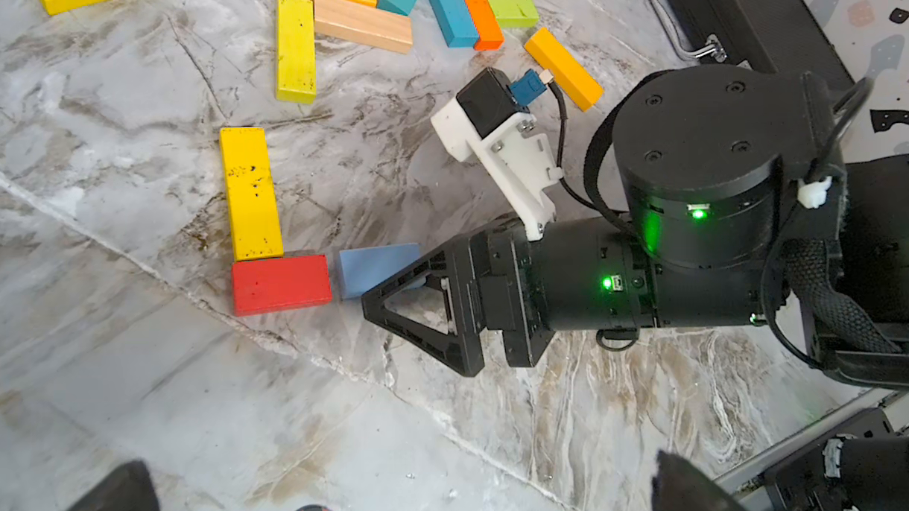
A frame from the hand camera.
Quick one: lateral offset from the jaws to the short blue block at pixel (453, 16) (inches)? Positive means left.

-2

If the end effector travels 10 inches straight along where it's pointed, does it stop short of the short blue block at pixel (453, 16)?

Yes.

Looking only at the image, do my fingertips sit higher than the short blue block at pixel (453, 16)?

No.

